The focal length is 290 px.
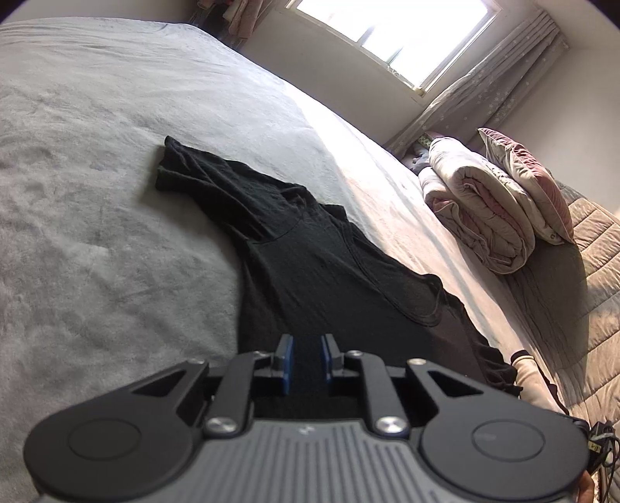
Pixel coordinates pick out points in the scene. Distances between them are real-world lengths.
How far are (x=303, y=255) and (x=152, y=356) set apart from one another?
0.554 feet

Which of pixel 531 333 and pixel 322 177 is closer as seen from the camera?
pixel 322 177

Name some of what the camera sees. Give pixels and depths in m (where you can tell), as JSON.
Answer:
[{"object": "grey bedspread", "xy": [97, 240], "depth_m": 0.151}, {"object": "curtain", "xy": [484, 89], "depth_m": 1.643}, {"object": "pale sock", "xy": [533, 377], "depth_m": 0.415}, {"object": "bright window", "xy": [391, 35]}, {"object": "folded quilt", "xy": [476, 216], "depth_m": 0.911}, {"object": "pillow", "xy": [531, 181], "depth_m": 0.784}]

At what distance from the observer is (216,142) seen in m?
0.330

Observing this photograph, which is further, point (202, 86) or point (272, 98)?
point (272, 98)

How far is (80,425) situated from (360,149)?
99.4cm

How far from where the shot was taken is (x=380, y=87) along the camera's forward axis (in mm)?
1946

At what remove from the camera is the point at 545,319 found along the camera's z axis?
30.61 inches

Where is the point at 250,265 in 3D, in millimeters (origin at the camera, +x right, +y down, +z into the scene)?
(-42, -5, 219)

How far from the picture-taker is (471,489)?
3.7 centimetres

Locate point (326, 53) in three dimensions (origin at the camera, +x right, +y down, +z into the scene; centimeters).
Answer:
(17.3, -176.0, 183.6)

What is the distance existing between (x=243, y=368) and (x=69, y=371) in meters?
0.093

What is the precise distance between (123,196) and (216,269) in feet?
0.317

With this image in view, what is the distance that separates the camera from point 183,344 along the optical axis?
5.91 inches

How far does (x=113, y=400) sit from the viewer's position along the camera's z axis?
63 millimetres

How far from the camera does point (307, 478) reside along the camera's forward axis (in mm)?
46

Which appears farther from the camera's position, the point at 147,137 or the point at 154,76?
the point at 154,76

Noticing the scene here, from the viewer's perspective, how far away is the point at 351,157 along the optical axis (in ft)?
2.388
